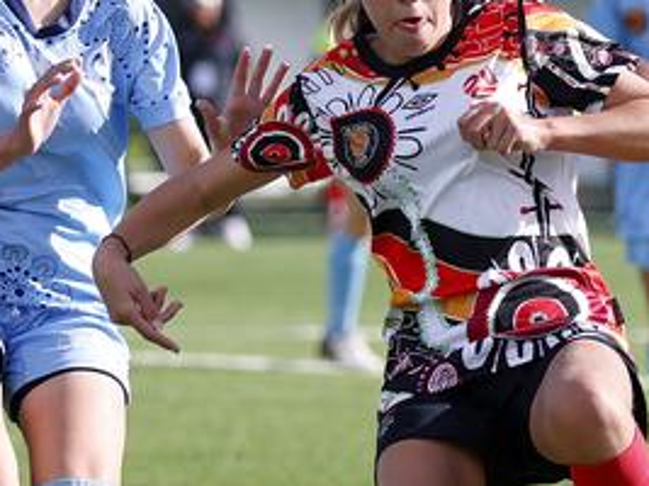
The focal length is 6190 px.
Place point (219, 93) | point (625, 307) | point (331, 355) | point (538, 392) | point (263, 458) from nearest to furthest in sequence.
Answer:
point (538, 392), point (263, 458), point (331, 355), point (625, 307), point (219, 93)

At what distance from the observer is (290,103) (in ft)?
37.5

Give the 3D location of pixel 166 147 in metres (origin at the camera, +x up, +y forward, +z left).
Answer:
(0.19, 12.53, 0.32)

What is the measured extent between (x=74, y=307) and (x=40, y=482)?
0.52 meters

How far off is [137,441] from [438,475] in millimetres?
13492

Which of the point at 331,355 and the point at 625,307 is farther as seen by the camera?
the point at 625,307

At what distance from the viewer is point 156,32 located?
12.6 meters

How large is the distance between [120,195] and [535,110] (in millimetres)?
1718

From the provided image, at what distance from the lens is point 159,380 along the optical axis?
2941 cm

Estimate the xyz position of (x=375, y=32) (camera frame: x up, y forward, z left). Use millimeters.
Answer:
(391, 11516, -95)

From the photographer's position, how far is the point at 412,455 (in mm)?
11265

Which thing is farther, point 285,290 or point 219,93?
point 219,93

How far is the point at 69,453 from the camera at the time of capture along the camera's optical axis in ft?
38.9

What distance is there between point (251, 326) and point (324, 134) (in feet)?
79.6

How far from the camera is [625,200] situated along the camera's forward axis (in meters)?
21.8

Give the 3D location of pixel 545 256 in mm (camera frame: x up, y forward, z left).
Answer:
(-24, 11312, -404)

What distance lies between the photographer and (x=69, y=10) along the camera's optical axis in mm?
12352

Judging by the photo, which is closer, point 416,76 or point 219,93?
point 416,76

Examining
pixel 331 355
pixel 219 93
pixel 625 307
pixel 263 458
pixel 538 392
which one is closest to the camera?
pixel 538 392

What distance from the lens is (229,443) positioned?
80.6 ft

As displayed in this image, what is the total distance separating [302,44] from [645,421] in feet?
160

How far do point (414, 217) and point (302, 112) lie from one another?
294 mm

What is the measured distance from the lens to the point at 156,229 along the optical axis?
1153 centimetres
